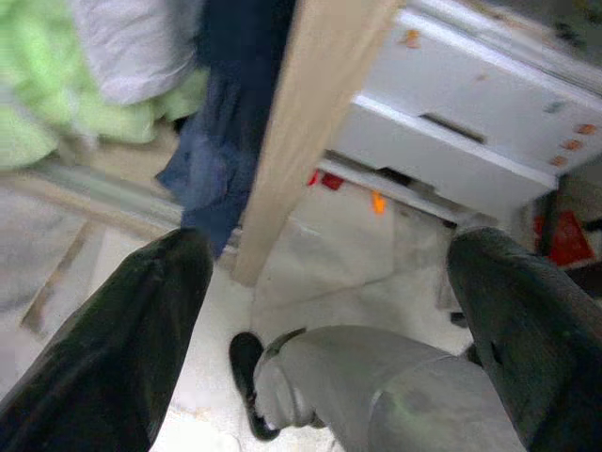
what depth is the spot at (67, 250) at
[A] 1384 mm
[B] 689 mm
[B] 689 mm
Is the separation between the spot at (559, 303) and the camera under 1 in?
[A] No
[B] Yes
[A] No
